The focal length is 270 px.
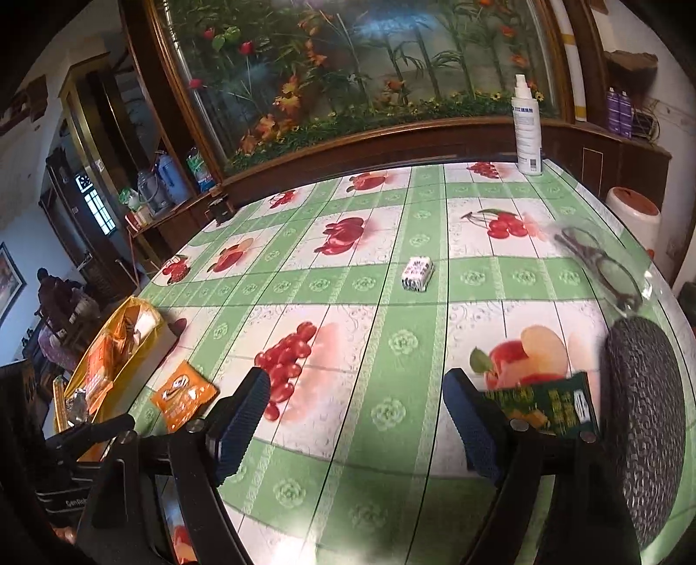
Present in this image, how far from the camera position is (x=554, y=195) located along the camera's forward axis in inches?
10.99

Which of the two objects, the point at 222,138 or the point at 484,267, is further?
the point at 222,138

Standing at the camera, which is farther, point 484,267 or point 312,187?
point 312,187

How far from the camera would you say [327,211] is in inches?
16.42

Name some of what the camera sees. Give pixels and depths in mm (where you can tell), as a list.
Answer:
- dark green packet [548,404]: 119 mm
- dark textured case [644,426]
- small white packet [418,272]: 228 mm
- white spray bottle [527,126]: 283 mm

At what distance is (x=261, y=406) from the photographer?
99mm

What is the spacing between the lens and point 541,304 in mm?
179

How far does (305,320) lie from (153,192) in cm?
176.4

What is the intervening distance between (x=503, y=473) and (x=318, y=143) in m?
1.308

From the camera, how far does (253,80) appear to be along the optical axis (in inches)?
35.47

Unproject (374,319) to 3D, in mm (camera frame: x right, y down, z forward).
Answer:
(16, 16, 224)

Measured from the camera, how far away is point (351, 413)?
16.8 centimetres

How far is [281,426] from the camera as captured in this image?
0.564ft

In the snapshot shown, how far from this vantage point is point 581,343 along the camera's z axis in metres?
0.143

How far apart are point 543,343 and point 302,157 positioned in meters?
1.244

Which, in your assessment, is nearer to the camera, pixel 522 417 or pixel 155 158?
pixel 522 417

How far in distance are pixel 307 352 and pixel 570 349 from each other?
0.679 feet

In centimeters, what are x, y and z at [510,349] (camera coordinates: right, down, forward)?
(10.9, 3.5, 16.4)
